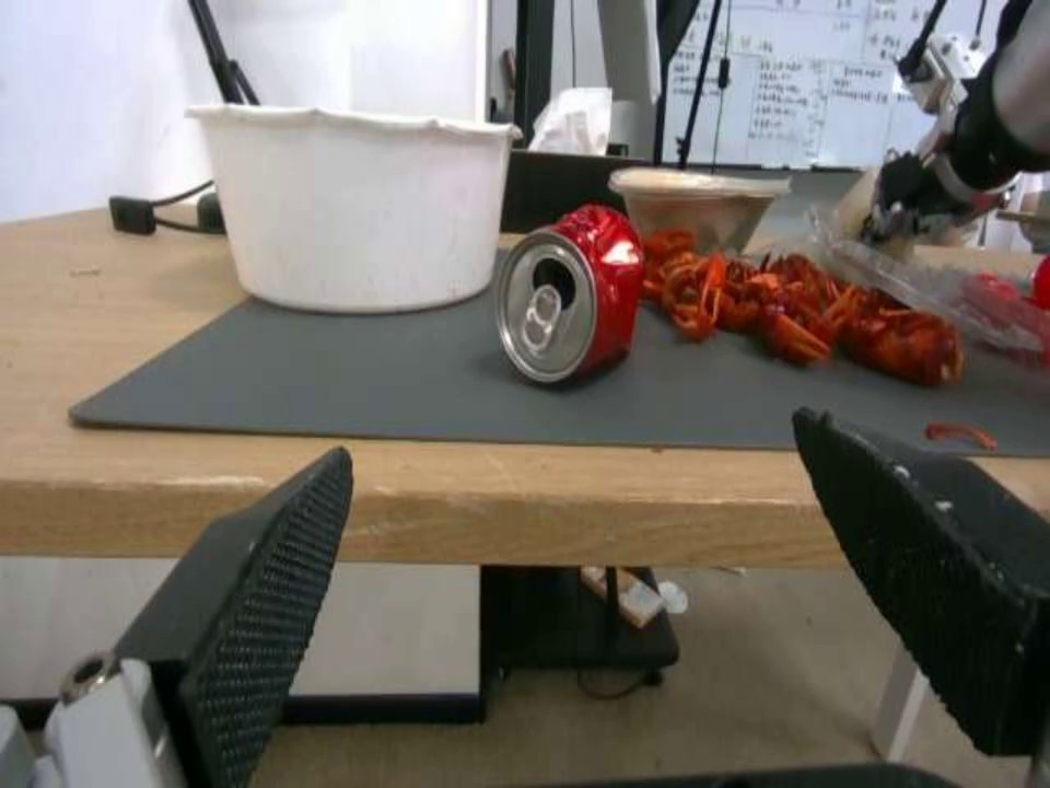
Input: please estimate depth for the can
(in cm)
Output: 24.7
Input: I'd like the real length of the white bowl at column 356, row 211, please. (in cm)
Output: 18.2
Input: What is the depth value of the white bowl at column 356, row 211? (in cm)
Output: 31.2
